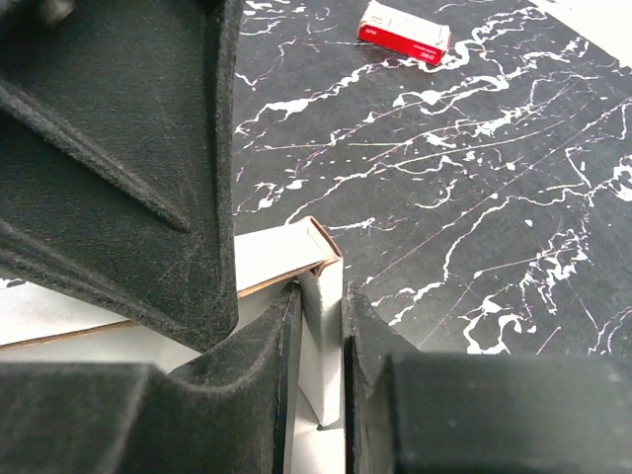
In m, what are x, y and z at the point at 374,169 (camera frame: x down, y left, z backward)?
(-0.041, -0.036, -0.262)

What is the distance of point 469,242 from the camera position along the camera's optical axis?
24.1 centimetres

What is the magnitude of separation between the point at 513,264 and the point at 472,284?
33 millimetres

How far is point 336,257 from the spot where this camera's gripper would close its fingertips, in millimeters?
28

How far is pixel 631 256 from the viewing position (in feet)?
0.846

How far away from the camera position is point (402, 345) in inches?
3.50

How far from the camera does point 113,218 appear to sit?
87mm

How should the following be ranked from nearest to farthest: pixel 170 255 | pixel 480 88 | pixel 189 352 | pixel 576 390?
pixel 576 390 < pixel 170 255 < pixel 189 352 < pixel 480 88

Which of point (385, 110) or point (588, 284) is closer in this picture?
point (588, 284)

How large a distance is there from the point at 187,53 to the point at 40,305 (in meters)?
0.068

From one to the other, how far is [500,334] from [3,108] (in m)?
0.211

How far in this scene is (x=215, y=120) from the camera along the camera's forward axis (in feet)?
0.292

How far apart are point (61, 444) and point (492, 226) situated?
254 mm

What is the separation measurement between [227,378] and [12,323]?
0.062 meters

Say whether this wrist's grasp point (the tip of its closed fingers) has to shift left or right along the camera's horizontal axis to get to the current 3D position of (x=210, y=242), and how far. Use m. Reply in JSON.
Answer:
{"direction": "left", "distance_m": 0.026}

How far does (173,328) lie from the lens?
10.2cm

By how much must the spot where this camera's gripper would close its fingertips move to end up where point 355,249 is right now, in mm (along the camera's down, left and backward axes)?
(-13, -19, -75)

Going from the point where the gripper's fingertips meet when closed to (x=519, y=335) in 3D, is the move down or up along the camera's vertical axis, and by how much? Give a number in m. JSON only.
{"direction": "down", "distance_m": 0.031}

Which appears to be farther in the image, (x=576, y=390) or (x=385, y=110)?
(x=385, y=110)

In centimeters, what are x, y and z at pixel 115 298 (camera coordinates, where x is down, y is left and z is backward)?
(1.3, 4.1, -9.1)

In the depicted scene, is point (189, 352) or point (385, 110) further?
point (385, 110)

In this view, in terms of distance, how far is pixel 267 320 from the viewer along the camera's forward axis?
10.6 cm

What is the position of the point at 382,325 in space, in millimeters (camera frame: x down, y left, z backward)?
(21, -16, -101)

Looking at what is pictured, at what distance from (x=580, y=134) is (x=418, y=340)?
0.243 m

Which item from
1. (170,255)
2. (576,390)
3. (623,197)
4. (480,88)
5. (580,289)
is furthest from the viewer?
(480,88)

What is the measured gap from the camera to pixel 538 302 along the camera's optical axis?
8.85 inches

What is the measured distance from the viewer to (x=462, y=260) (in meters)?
0.233
